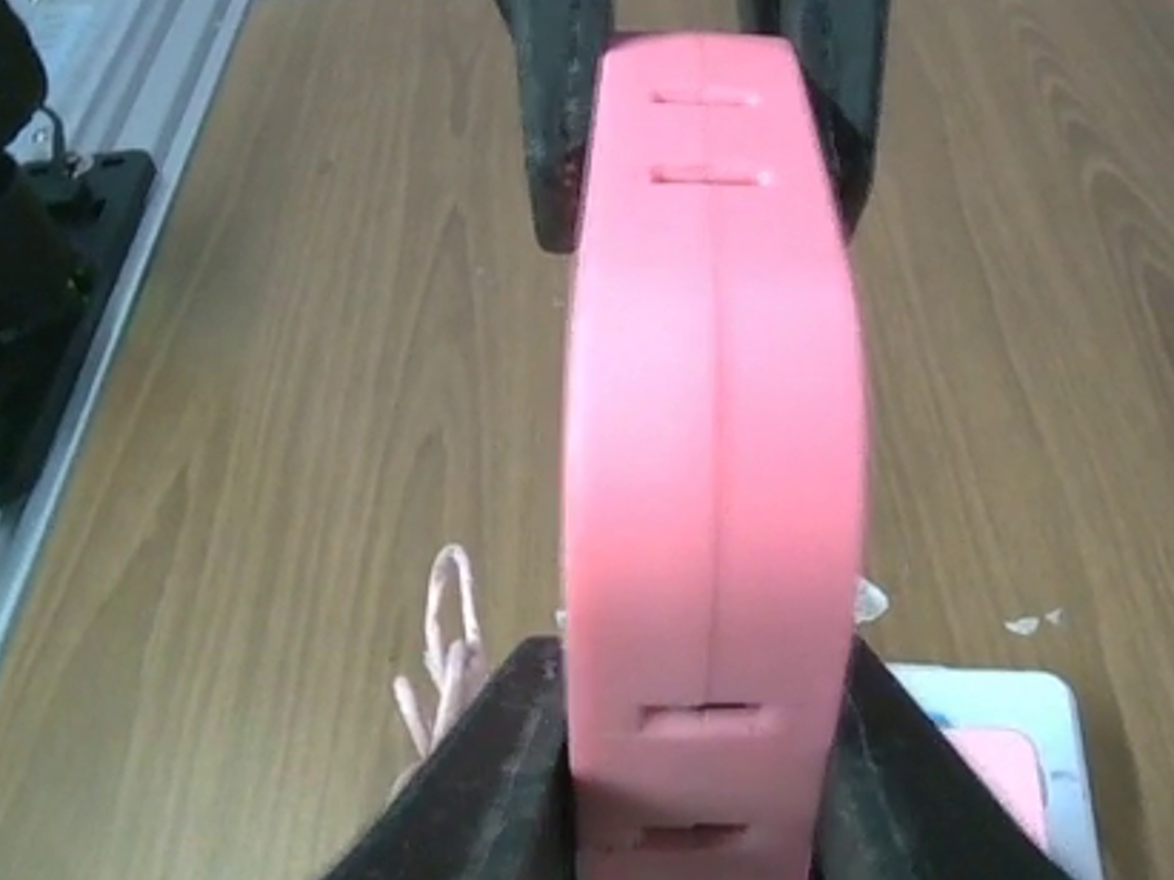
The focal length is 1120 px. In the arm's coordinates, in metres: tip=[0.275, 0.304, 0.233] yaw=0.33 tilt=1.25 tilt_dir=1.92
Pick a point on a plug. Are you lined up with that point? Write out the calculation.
Plug: pixel (712, 452)
Spot straight below the gripper: (693, 697)
Error right in the image ≈ 0.004 m
Error up in the image ≈ -0.007 m, ignoring height (the point only appears above the landing spot because of the viewpoint)
Image right, in the arm's axes = (cos(yaw), sin(yaw)) = (cos(0.33), sin(0.33)) = (0.946, 0.324)
Image up, in the arm's axes = (-sin(yaw), cos(yaw)) = (-0.324, 0.946)
Move = error right × image right + error up × image up = 0.004 × (0.946, 0.324) + (-0.007) × (-0.324, 0.946) = (0.006, -0.005) m
Target = tip + move = (0.275, 0.304) + (0.006, -0.005) = (0.281, 0.299) m
Distance to move = √(0.006² + (-0.005)²) = 0.008 m
Lined up (within 0.02 m)? 0.008 < 0.02, so yes
